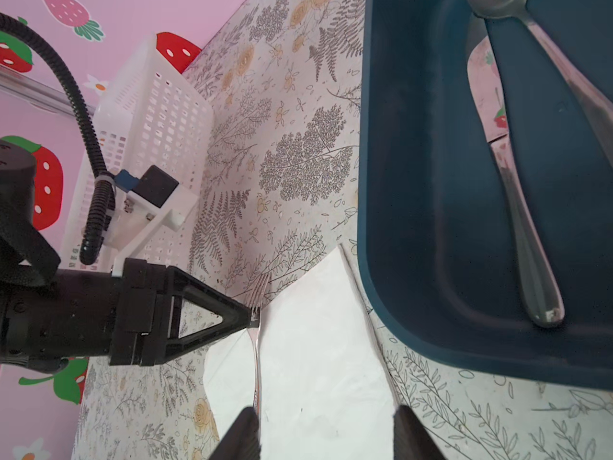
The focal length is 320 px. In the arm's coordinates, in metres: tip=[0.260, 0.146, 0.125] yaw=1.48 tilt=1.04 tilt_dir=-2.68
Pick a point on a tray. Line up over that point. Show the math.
Tray: at (393, 212)
Going straight down, the gripper lands at: (463, 398)
Gap right in the image ≈ -0.006 m
Gap up in the image ≈ 0.090 m
Image right, in the arm's axes = (cos(yaw), sin(yaw)) = (cos(1.48), sin(1.48)) = (0.091, 0.996)
Image up, in the arm's axes = (-sin(yaw), cos(yaw)) = (-0.996, 0.091)
Move = gap right * image right + gap up * image up = -0.006 * (0.091, 0.996) + 0.090 * (-0.996, 0.091) = (-0.090, 0.002) m
Target = tip + move = (0.260, 0.146) + (-0.090, 0.002) = (0.170, 0.148) m
Distance to move = sqrt((-0.090)^2 + 0.002^2) = 0.090 m
Lined up before the move (within 0.02 m)? 0.090 >= 0.02, so no
